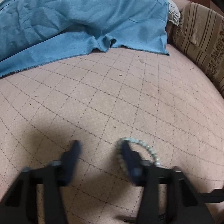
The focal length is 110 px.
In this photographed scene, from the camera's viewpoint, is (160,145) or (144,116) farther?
(144,116)

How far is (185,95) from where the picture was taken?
0.629ft

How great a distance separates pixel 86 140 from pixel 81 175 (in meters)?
0.042

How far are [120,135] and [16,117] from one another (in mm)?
164

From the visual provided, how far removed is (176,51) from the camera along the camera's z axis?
36.1 centimetres

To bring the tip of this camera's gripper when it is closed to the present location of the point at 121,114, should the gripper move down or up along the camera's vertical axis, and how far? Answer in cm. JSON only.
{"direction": "up", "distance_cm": 3.7}

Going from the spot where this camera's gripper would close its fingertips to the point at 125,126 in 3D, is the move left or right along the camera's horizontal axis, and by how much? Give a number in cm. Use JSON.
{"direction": "right", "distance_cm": 3.0}

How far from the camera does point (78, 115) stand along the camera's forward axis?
5.39 inches

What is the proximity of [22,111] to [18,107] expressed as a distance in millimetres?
14

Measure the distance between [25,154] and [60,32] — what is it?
298 mm

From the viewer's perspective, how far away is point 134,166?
0.242 feet

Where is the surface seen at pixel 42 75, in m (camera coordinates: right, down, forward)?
(-0.137, -0.076, 0.172)

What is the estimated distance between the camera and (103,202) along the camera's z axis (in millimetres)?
84

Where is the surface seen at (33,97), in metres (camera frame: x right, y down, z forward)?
(-0.131, -0.026, 0.142)

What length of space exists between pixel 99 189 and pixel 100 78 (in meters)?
0.168

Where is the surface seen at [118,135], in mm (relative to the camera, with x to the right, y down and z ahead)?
(8, 29, 130)

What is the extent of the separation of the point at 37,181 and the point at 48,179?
0.58 inches

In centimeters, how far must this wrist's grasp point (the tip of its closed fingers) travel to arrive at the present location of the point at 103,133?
1.3

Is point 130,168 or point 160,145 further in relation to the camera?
point 160,145

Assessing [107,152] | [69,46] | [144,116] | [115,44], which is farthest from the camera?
[115,44]

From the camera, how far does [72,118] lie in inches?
5.25

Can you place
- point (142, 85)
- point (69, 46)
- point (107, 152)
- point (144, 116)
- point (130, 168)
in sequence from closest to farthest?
point (130, 168) → point (107, 152) → point (144, 116) → point (142, 85) → point (69, 46)

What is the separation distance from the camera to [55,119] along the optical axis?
0.129 metres

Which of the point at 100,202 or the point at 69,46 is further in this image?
the point at 69,46

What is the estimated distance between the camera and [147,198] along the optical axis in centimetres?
4.3

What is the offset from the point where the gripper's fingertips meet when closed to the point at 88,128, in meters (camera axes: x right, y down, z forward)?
(-0.017, -0.019, 0.001)

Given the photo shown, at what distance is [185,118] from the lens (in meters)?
0.159
